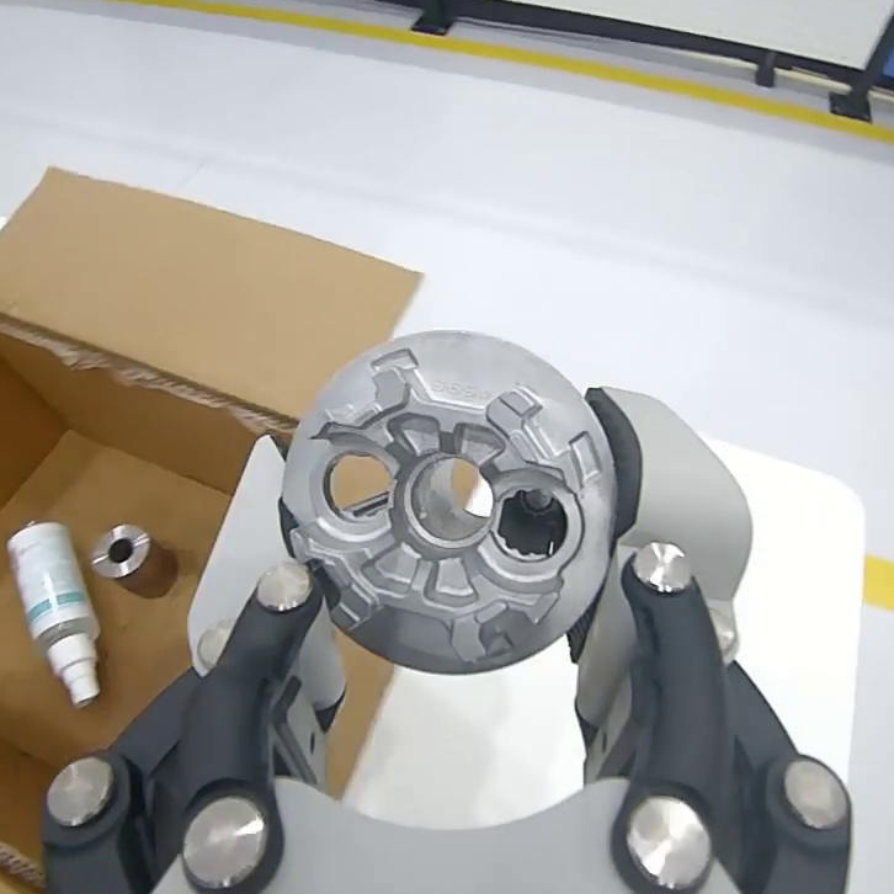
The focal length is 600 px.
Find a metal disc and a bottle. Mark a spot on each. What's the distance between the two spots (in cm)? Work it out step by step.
Metal disc: at (445, 448), depth ≈ 10.1 cm
Bottle: at (52, 605), depth ≈ 37.7 cm
Offset in the image plane ≈ 30.2 cm
Depth offset = 37.7 - 10.1 = 27.6 cm
Total distance = sqrt(offset in the image plane^2 + depth offset^2) = sqrt(30.2^2 + 27.6^2) = 40.9 cm
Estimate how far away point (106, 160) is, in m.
1.676
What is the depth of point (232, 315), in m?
0.350
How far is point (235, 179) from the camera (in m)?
1.650
